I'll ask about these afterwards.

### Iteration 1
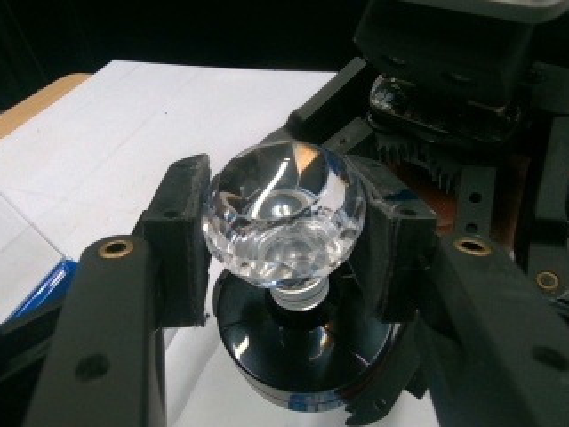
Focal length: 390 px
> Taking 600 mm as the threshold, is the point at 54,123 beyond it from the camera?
no

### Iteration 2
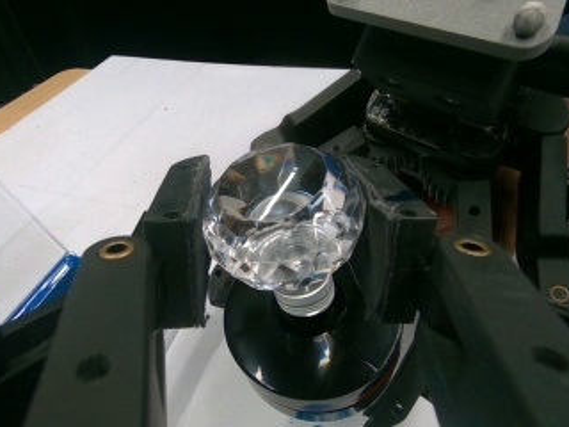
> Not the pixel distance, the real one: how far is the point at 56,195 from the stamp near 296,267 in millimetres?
around 312 mm
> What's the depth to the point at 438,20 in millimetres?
around 107 mm
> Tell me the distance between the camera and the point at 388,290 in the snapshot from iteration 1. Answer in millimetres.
around 85 mm
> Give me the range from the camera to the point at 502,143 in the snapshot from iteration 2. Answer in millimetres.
around 133 mm
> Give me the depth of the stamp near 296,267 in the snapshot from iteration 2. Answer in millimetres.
around 82 mm
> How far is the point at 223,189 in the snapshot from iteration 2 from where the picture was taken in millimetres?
around 88 mm
